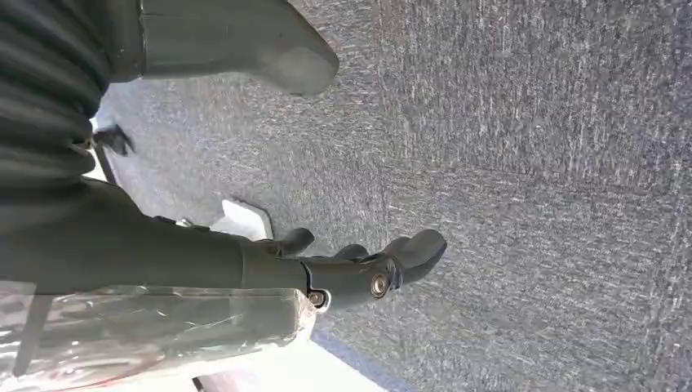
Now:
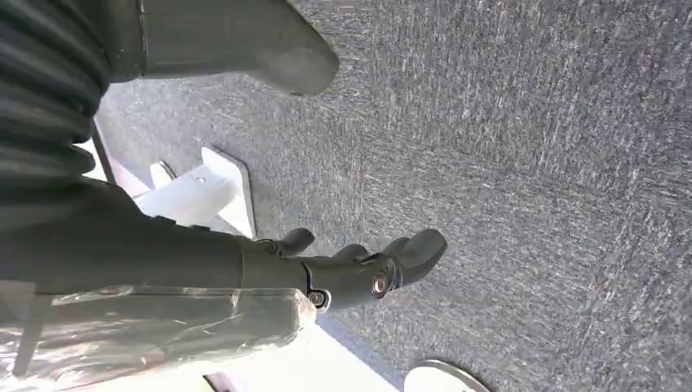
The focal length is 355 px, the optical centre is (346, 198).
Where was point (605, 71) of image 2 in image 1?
[624, 66]
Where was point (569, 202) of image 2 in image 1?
[609, 206]
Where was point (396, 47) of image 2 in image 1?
[402, 76]
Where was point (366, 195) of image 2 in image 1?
[392, 226]
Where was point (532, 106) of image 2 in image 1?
[551, 112]
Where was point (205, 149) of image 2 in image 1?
[225, 202]
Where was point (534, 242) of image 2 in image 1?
[579, 253]
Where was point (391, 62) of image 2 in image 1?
[400, 91]
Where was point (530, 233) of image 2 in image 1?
[571, 243]
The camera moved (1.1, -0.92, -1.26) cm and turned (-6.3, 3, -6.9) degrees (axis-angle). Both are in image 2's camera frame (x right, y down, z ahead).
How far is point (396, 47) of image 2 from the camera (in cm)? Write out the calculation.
Match in image 1: (402, 76)
Lens distortion: small
Without the rotation = (402, 76) rotated by (6.3, -3, 6.9) degrees = (402, 39)
Shift in y = 39 - 47 = -8 px, too small to triangulate
Estimated depth: about 64.9 cm
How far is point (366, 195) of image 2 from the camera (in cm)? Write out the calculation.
Match in image 1: (392, 226)
Lens distortion: small
Without the rotation = (392, 226) rotated by (6.3, -3, 6.9) degrees = (372, 191)
Shift in x = 372 - 366 = 6 px, too small to triangulate
Estimated depth: about 84.7 cm
